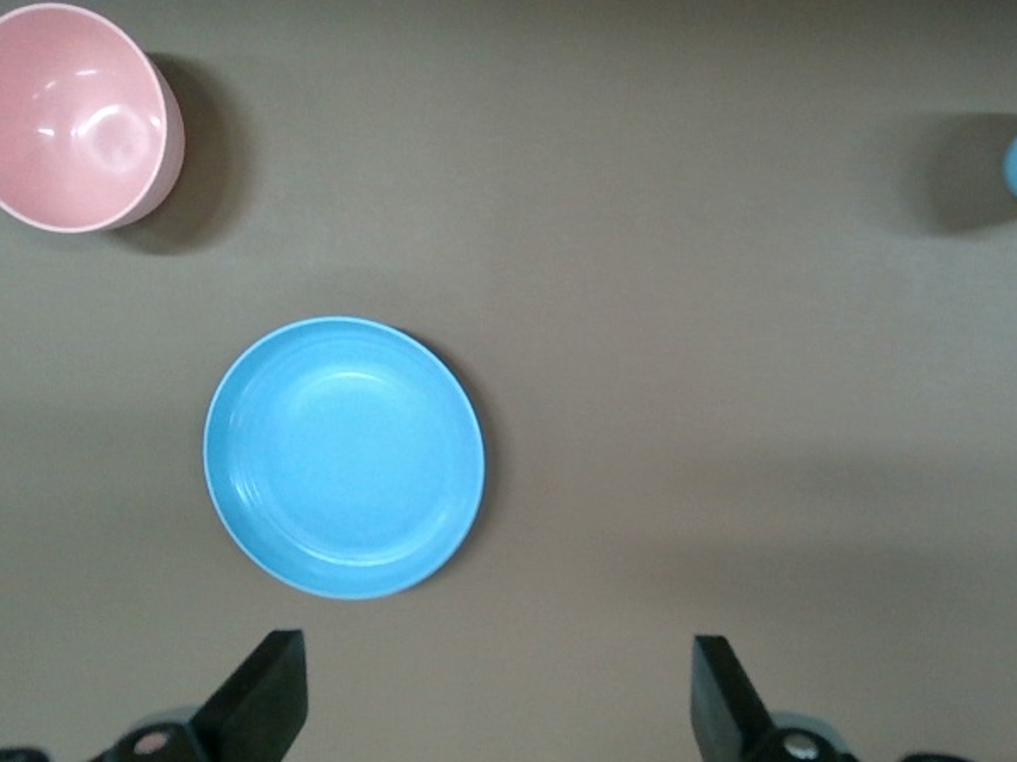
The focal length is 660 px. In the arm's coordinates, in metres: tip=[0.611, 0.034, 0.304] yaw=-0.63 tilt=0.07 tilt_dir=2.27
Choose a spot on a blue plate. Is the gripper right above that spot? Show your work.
Blue plate: pixel (346, 443)
Going straight down, the gripper lands at: (557, 451)
Gap right in the picture ≈ -0.153 m
Gap up in the picture ≈ 0.007 m
Picture right, in the arm's axes = (cos(yaw), sin(yaw)) = (cos(-0.63), sin(-0.63)) = (0.808, -0.589)
Picture up, in the arm's axes = (-sin(yaw), cos(yaw)) = (0.589, 0.808)
Move = gap right × picture right + gap up × picture up = -0.153 × (0.808, -0.589) + 0.007 × (0.589, 0.808) = (-0.120, 0.096) m
New position = tip + move = (0.611, 0.034) + (-0.120, 0.096) = (0.491, 0.130) m
Distance to move = √((-0.120)² + 0.096²) = 0.154 m
Lined up (within 0.02 m)? 0.154 ≥ 0.02, so no
